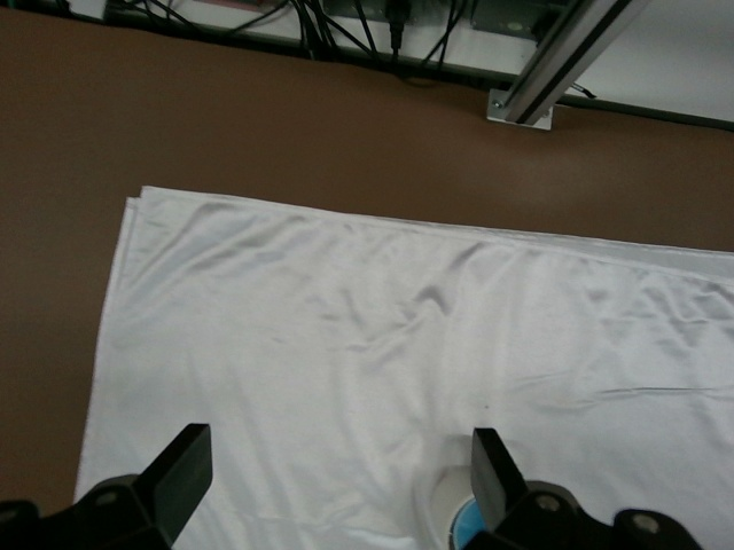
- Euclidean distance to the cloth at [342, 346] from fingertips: 33.9 cm
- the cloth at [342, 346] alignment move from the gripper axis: 2.2 cm left / 4.3 cm down
